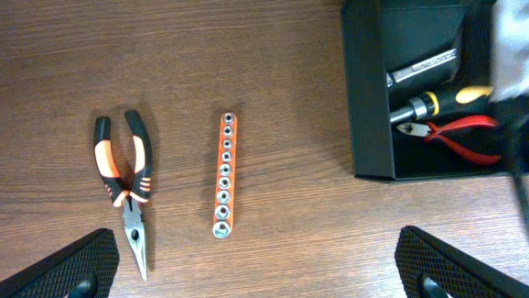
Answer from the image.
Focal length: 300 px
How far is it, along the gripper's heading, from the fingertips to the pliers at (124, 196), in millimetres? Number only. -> 162
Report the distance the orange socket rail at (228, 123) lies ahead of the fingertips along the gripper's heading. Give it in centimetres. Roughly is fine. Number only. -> 20
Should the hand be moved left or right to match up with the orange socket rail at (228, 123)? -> left
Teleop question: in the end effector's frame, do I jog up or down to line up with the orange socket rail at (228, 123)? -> down
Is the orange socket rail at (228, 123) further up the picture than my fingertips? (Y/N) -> Y
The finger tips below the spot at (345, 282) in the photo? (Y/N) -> N
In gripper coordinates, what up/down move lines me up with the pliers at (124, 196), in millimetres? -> down by 105
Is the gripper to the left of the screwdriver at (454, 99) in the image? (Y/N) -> Y
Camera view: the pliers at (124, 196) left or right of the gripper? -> left
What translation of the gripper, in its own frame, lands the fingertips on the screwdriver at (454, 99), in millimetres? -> right by 191 / down by 21 / forward by 204
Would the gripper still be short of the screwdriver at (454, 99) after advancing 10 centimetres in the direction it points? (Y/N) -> Y
